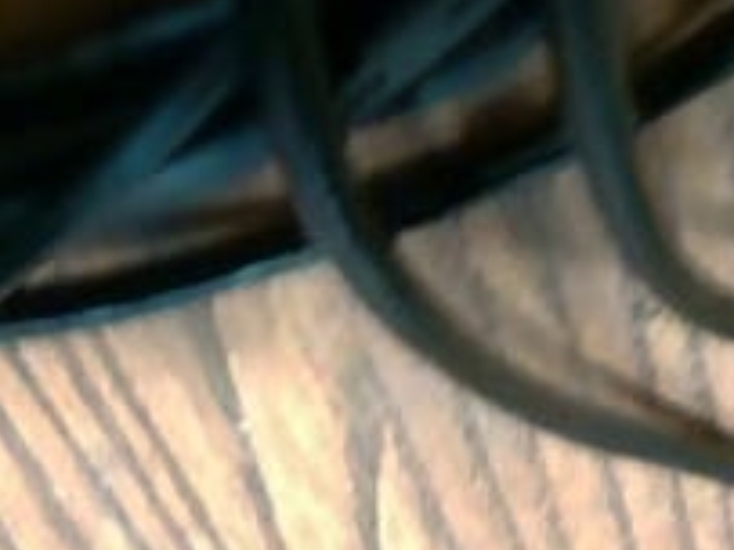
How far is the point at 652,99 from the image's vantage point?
103 millimetres

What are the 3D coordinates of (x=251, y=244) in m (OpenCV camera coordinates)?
(-0.011, -0.003, 0.107)

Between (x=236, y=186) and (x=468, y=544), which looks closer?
(x=236, y=186)

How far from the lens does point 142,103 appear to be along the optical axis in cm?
8.6

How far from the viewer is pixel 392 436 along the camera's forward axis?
0.14 m

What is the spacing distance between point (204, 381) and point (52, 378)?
0.02m

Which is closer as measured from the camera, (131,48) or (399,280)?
(131,48)

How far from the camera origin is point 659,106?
0.339ft

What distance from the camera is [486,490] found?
0.15 metres

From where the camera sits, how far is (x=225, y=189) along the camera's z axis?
0.332ft

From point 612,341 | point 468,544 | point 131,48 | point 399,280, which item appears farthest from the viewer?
point 468,544

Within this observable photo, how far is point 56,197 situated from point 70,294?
1.9cm

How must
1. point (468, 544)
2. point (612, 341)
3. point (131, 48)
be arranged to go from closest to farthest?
point (131, 48), point (612, 341), point (468, 544)

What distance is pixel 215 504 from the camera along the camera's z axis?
14.0 cm

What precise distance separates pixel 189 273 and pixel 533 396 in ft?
0.16

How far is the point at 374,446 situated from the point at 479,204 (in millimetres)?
38

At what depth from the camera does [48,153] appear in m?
0.09

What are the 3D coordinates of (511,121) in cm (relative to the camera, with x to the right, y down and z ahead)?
(1.3, -1.4, 10.3)

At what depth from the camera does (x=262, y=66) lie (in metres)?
0.08

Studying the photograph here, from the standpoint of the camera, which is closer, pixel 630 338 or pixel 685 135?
pixel 685 135

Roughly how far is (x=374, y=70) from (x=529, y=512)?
0.09 m

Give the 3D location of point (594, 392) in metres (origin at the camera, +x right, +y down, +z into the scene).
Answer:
(0.026, 0.013, 0.140)

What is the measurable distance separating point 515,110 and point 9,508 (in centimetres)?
7.3
